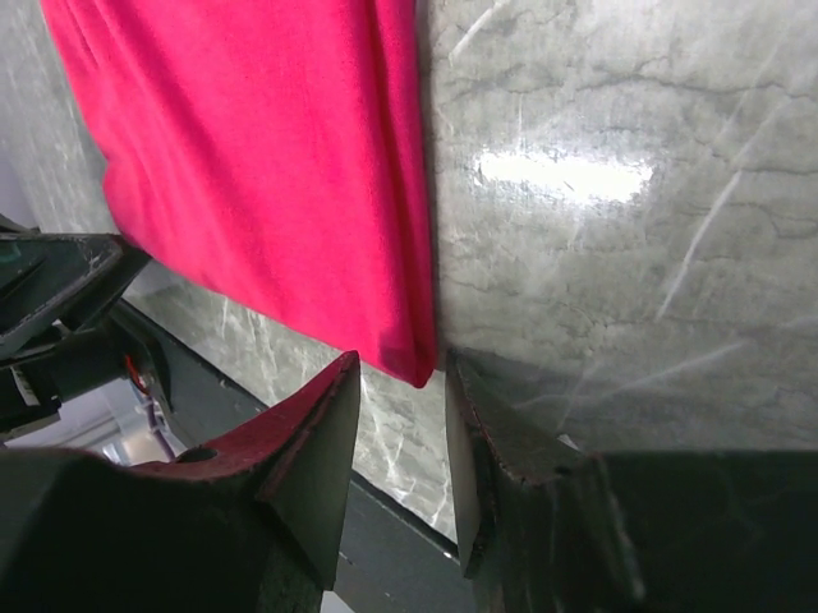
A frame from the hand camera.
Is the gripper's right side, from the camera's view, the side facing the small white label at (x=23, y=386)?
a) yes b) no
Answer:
b
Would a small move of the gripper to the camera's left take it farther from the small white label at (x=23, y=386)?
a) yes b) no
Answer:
b
